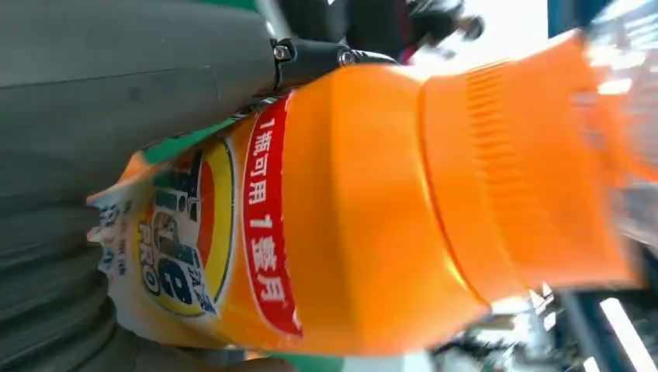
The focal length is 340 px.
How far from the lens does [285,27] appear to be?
85.7 cm

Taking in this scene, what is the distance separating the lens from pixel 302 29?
0.861 meters

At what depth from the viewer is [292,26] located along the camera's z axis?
34.00 inches
